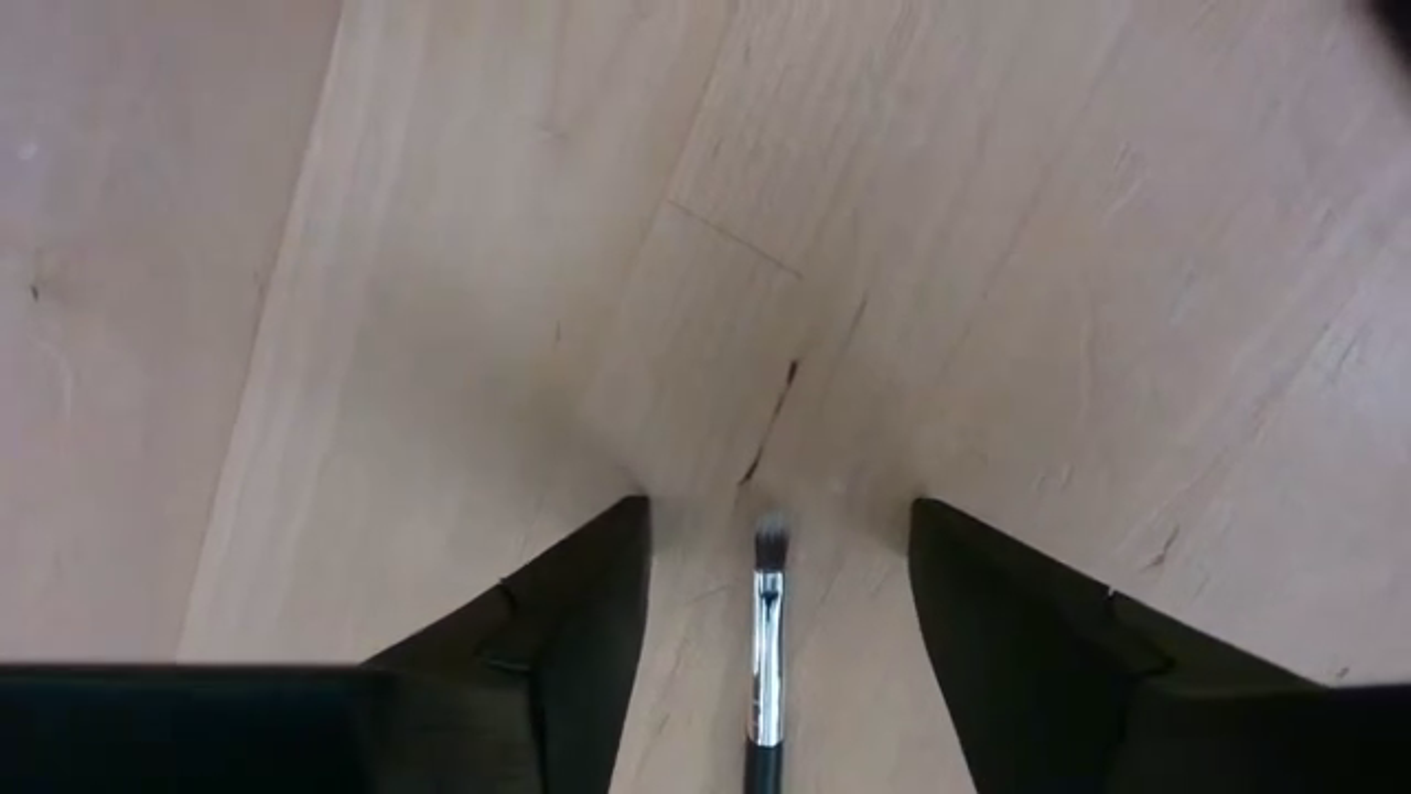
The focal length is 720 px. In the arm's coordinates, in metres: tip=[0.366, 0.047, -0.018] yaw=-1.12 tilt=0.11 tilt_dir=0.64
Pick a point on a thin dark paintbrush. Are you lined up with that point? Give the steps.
Thin dark paintbrush: pixel (768, 640)
Going straight down, the gripper lands at: (778, 528)
Gap right in the picture ~ -0.002 m
Gap up in the picture ~ -0.015 m
Picture right, in the arm's axes = (cos(yaw), sin(yaw)) = (cos(-1.12), sin(-1.12)) = (0.436, -0.900)
Picture up, in the arm's axes = (-sin(yaw), cos(yaw)) = (0.900, 0.436)
Move = gap right * picture right + gap up * picture up = -0.002 * (0.436, -0.900) + (-0.015) * (0.900, 0.436) = (-0.014, -0.005) m
Goal = tip + move = (0.366, 0.047) + (-0.014, -0.005) = (0.352, 0.042) m
Distance to move = sqrt((-0.014)**2 + (-0.005)**2) = 0.015 m
Lined up (within 0.02 m)? 0.015 < 0.02, so yes
